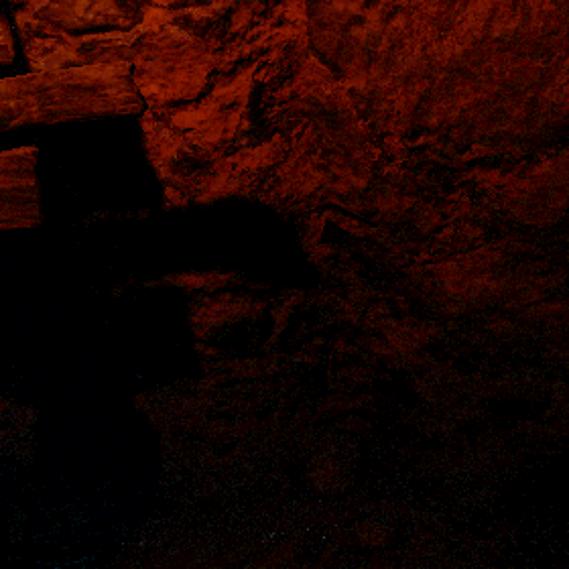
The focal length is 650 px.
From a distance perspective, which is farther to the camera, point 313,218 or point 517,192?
point 313,218

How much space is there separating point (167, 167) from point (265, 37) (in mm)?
628

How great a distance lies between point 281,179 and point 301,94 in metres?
0.33

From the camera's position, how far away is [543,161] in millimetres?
2107

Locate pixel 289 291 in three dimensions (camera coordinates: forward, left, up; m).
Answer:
(2.68, -0.04, -0.01)

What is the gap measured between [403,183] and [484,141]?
0.32m

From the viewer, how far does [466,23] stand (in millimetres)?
1990

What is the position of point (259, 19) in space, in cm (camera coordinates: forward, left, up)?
(214, 8, 91)

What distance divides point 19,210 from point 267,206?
0.86 metres

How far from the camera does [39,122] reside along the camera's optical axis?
6.42 ft

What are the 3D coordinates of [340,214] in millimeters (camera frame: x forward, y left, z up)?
(2522, -229, 286)

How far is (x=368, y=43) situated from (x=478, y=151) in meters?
0.53

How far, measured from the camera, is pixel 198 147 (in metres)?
2.39

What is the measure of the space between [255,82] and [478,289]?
3.65 feet

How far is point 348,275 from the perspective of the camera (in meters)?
2.65

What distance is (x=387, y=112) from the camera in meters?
2.16

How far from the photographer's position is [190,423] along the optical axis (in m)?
2.90

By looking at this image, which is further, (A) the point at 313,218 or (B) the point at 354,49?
(A) the point at 313,218

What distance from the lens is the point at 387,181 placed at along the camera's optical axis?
2288mm

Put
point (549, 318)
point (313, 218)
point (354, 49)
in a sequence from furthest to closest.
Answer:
point (313, 218)
point (549, 318)
point (354, 49)

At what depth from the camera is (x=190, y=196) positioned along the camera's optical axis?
251 centimetres

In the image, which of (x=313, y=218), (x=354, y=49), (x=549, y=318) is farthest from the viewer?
(x=313, y=218)
